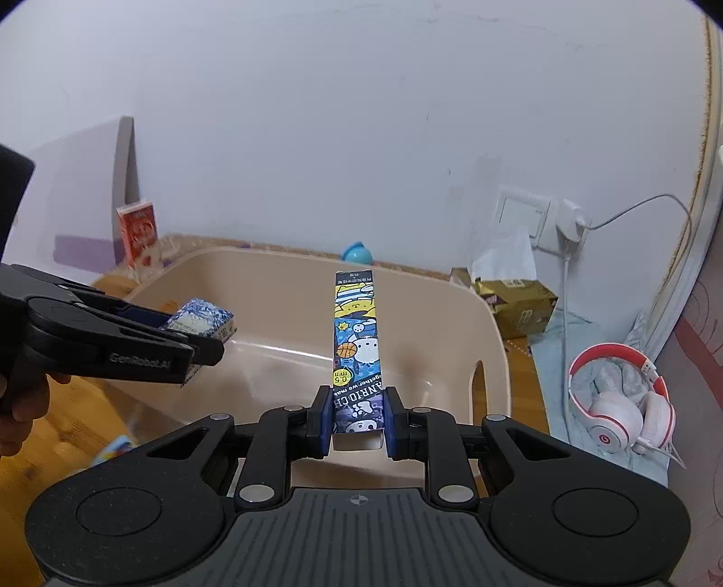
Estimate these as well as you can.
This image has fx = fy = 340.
### From this vantage point, how far off is the spot at (370, 391)?
[a] 0.051 metres
[b] 0.032 metres
[c] 0.135 metres
[d] 0.083 metres
[c]

### How far does the gold box at pixel (520, 303) sit from the long cartoon box at pixel (357, 343)?
[a] 0.319 metres
[b] 0.193 metres
[c] 0.526 metres
[a]

### Which object has the greater depth, the gold box at pixel (520, 303) or the long cartoon box at pixel (357, 343)?
[a] the long cartoon box
[b] the gold box
[b]

### What's the spatial distance between the spot at (376, 165) and the spot at (370, 391)?
[a] 0.466 metres
[b] 0.932 metres
[a]

### Of the two, the spot at (165, 94) and the spot at (335, 419), which is closest to the camera?
[a] the spot at (165, 94)
[b] the spot at (335, 419)
[b]

### Say how far the spot at (309, 401) is from the spot at (446, 221).
[a] 1.409 metres
[b] 0.730 metres
[c] 0.378 metres
[d] 2.719 metres
[c]

### Please determine whether the spot at (376, 165) is closer to the camera than the spot at (309, 401).
[a] Yes
[b] No
[b]

### Work out how far the spot at (120, 150) is from the camera's viewpoint.
[a] 0.977 metres
[b] 0.541 metres
[b]

